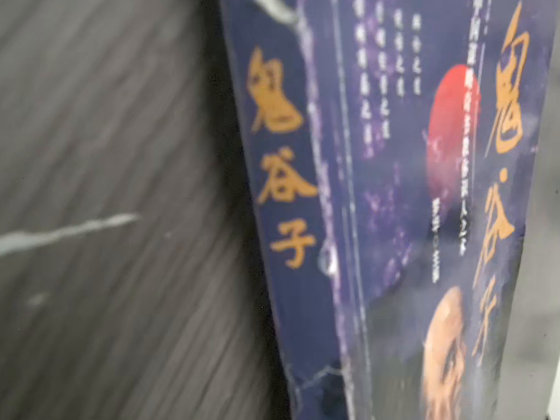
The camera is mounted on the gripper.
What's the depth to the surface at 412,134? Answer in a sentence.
The surface at 412,134 has a depth from the camera of 81 millimetres.
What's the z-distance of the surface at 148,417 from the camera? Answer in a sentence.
Looking through the camera, the surface at 148,417 is about 79 millimetres away.
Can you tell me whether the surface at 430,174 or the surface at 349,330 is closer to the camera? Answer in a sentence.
Between the surface at 430,174 and the surface at 349,330, the lens is nearest to the surface at 349,330.
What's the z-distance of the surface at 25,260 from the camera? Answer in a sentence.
The surface at 25,260 lies at roughly 61 millimetres from the camera.
